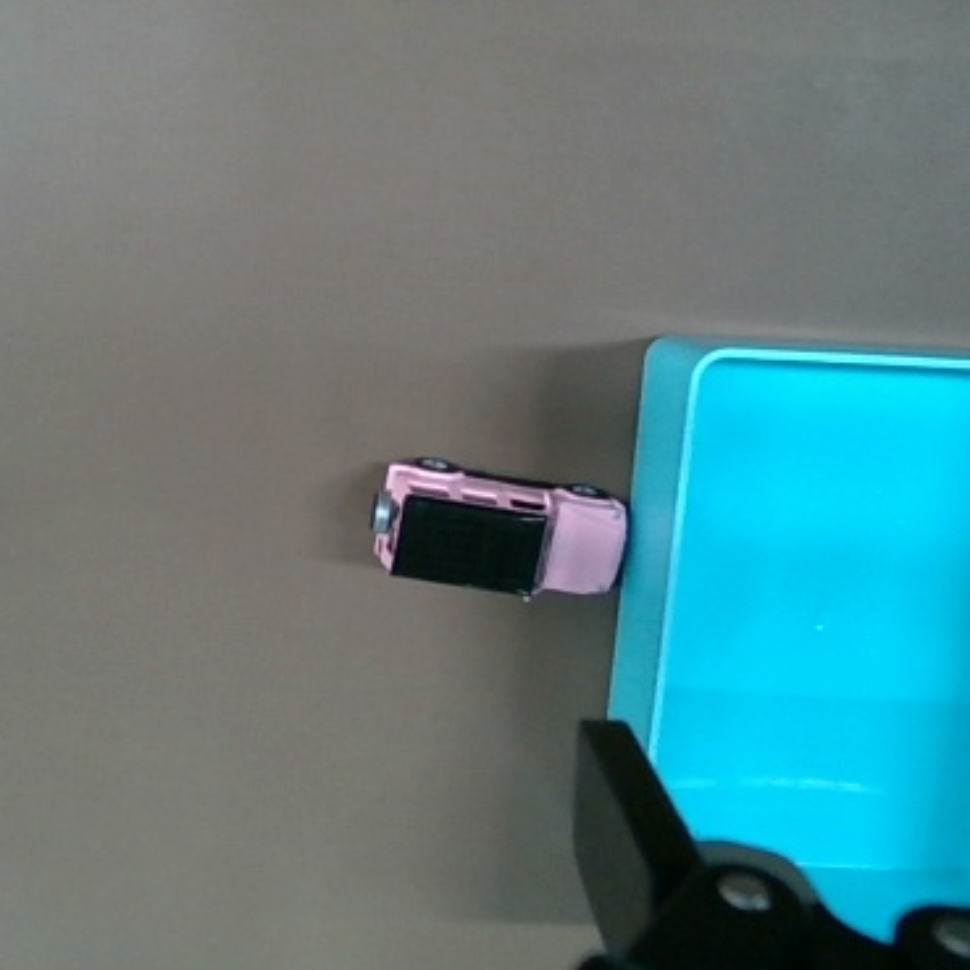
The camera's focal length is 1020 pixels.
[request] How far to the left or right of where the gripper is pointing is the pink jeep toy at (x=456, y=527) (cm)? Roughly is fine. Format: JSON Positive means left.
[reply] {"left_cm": -6}
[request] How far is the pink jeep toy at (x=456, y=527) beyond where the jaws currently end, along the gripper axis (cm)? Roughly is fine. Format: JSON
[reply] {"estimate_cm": 32}
